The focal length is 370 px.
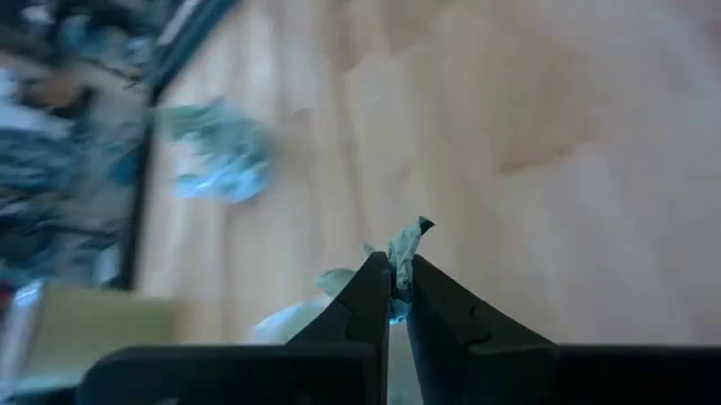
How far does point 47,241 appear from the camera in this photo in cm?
289.0

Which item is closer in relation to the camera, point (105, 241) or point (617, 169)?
point (617, 169)

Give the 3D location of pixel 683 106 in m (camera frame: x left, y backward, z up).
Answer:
(-0.124, -0.140, 0.039)

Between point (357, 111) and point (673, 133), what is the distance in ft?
0.606

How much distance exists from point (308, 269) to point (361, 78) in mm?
149

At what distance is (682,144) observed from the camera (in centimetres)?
13.7

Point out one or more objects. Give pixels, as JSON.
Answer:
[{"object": "packet", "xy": [416, 230]}]

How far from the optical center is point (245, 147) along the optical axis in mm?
307

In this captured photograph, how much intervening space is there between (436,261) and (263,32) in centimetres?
35.4

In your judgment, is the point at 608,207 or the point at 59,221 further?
the point at 59,221

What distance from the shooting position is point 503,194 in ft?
0.591

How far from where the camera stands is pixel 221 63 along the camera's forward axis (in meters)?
0.479

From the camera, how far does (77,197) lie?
3426mm

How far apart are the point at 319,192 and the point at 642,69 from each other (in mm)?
201

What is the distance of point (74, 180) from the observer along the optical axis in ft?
11.659

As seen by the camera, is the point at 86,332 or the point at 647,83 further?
the point at 86,332

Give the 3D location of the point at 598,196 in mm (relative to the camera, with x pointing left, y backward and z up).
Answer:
(-99, -152, 4)

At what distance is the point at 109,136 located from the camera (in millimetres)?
3843
